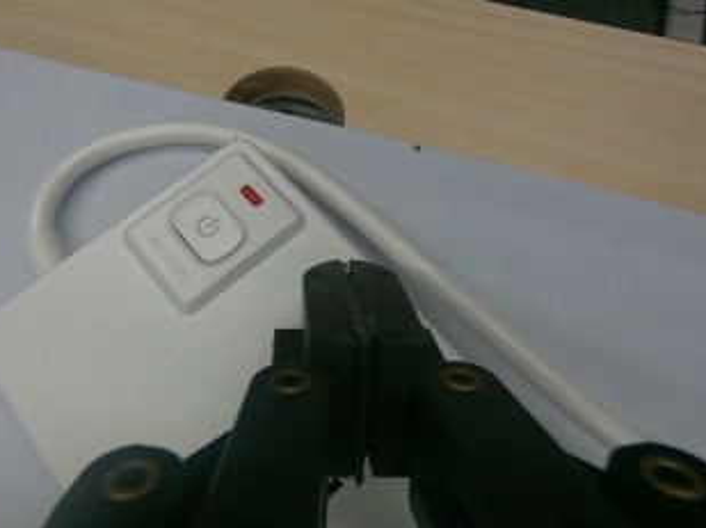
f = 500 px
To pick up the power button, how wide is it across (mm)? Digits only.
12
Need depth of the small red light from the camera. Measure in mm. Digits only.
126
